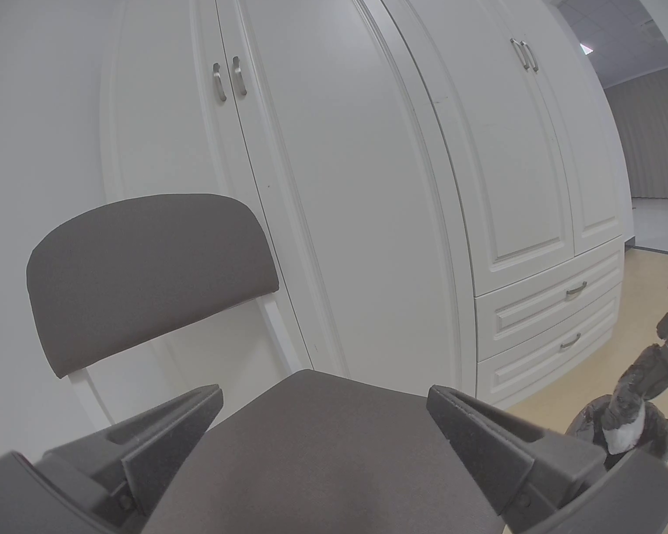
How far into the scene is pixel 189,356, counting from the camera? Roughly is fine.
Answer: approximately 18 inches
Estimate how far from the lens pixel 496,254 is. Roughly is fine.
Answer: approximately 18 inches
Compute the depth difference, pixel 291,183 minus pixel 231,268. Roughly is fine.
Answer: approximately 3 inches
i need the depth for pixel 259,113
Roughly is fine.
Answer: approximately 16 inches
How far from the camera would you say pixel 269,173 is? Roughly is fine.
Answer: approximately 16 inches
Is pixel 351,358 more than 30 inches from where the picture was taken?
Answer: no
